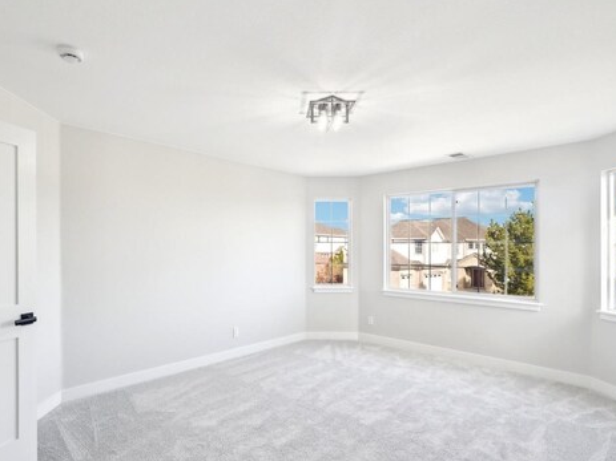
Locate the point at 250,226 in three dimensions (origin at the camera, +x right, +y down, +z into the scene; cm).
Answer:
(-80, -5, 510)

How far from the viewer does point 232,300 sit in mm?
4788

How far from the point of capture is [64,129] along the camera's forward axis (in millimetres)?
3311

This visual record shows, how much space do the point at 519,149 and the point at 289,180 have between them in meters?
2.89

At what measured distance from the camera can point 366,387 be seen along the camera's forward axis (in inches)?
153

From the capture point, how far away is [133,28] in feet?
6.22

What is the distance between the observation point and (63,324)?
3.22m

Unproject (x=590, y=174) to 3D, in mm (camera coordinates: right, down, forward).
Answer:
(2863, -562, 4226)

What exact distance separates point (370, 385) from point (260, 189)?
2.87m

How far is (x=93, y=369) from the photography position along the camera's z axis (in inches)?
135

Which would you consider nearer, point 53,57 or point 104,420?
point 53,57

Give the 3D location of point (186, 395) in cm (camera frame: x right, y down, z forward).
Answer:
(-117, 159, 348)

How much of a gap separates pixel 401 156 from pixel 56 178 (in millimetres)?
3722

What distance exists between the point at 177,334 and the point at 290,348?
1.71 metres

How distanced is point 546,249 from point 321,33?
3.75 metres

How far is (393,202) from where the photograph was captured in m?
5.86

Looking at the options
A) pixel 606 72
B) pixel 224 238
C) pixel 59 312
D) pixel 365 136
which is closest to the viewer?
pixel 606 72

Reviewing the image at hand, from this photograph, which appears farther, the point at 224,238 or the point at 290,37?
the point at 224,238

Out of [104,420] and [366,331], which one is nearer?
[104,420]

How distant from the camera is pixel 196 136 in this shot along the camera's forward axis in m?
3.76

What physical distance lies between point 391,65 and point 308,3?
0.80 m

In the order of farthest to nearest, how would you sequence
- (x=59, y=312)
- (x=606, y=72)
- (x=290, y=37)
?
(x=59, y=312) > (x=606, y=72) > (x=290, y=37)

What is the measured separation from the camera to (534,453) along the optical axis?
2.74m
